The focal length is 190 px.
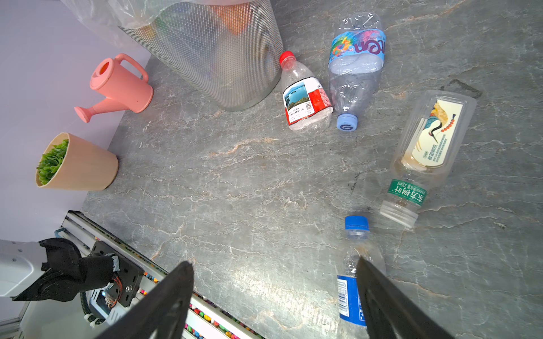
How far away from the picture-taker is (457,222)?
0.243 m

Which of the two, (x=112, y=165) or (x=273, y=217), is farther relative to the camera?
(x=112, y=165)

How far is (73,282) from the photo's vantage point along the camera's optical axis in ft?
1.096

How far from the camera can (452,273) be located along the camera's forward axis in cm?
23.1

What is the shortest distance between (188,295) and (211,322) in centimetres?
31.0

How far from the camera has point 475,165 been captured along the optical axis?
0.830 ft

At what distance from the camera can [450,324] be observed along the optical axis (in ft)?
0.721

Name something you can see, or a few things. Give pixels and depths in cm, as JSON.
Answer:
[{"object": "pink watering can", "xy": [117, 88], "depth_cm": 51.7}, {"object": "potted plant", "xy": [76, 164], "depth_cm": 46.3}]

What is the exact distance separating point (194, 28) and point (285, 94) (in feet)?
0.558

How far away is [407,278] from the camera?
0.807ft

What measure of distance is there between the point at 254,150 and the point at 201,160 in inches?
5.50

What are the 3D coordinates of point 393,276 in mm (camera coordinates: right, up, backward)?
(160, -138, -252)

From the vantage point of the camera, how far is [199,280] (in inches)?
14.08

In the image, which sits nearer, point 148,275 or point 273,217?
point 273,217

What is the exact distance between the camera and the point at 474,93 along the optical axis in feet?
0.909

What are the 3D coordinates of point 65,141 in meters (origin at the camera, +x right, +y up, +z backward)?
(-0.540, 0.056, -0.495)

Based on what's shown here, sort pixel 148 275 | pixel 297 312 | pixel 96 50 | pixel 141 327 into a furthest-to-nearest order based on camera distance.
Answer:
pixel 96 50 → pixel 148 275 → pixel 297 312 → pixel 141 327
